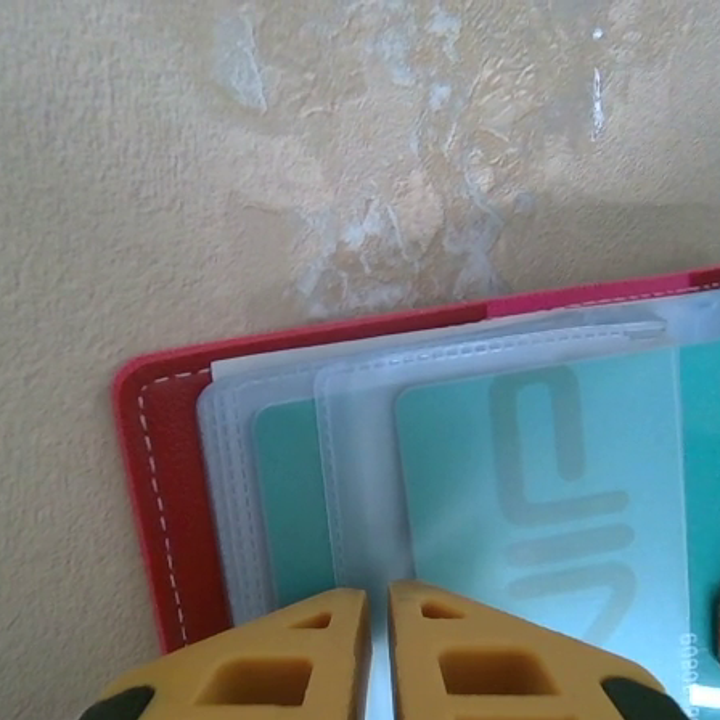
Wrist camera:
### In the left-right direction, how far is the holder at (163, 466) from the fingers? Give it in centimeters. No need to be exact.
Probably 3 centimeters to the left.

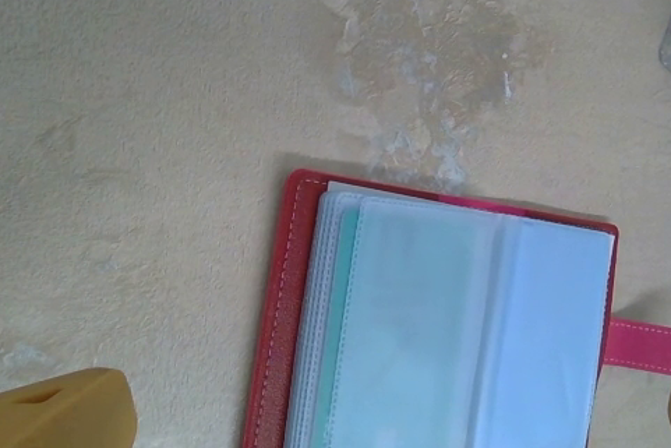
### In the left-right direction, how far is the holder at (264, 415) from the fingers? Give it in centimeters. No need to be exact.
Probably 4 centimeters to the left.

